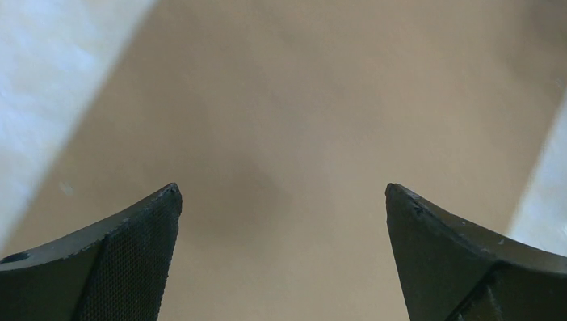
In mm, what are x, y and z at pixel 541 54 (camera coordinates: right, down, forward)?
(212, -87, 281)

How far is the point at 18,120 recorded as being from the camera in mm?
186

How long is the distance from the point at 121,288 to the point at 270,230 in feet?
0.449

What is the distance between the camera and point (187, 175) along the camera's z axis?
211 millimetres

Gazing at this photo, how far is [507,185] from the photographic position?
0.276 meters

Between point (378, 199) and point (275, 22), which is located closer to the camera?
point (275, 22)

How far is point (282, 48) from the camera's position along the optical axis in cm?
22.3

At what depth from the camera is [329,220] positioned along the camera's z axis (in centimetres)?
23.6

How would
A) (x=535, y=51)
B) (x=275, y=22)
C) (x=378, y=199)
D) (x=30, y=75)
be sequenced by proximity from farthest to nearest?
(x=535, y=51)
(x=378, y=199)
(x=275, y=22)
(x=30, y=75)

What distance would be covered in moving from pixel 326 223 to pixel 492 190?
0.140 m

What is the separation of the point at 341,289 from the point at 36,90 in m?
0.221

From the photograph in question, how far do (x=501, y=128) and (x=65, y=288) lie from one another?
300 millimetres

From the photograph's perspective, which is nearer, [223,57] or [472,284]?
[472,284]

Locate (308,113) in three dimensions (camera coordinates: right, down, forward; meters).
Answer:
(0.016, -0.031, 0.229)

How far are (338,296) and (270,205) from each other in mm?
80

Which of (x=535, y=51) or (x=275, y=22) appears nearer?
(x=275, y=22)

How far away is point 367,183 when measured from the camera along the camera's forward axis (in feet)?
0.798

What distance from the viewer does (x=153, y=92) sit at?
0.204m

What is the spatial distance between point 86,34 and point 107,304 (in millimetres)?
165

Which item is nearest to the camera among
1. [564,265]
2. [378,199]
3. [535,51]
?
[564,265]

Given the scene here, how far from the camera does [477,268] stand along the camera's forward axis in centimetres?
7.9

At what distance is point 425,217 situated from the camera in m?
0.107

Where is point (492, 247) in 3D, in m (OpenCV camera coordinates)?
(0.048, 0.020, 0.081)
